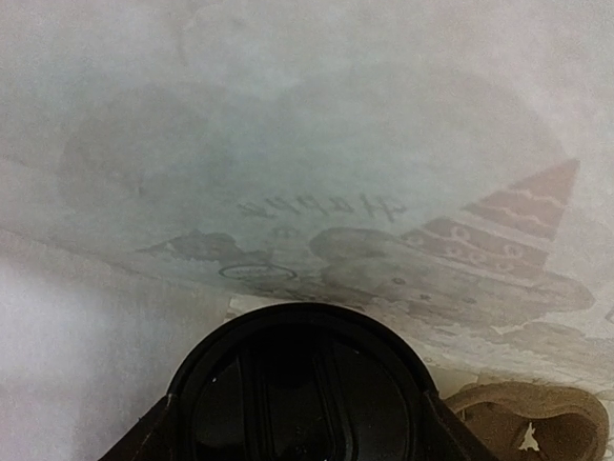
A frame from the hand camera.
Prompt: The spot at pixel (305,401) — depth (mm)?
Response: The spot at pixel (305,401) lies at roughly 89 millimeters from the camera.

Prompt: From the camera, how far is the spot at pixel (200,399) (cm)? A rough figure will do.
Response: From where the picture was taken, the spot at pixel (200,399) is about 9 centimeters away.

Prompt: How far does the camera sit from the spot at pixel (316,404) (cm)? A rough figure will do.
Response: In camera coordinates, the spot at pixel (316,404) has a depth of 9 centimeters.

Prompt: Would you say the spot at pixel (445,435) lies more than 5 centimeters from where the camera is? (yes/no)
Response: Yes.

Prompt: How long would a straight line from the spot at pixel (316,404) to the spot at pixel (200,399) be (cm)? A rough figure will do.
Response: The spot at pixel (316,404) and the spot at pixel (200,399) are 3 centimeters apart.

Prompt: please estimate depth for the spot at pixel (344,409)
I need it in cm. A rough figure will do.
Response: The spot at pixel (344,409) has a depth from the camera of 9 centimeters.

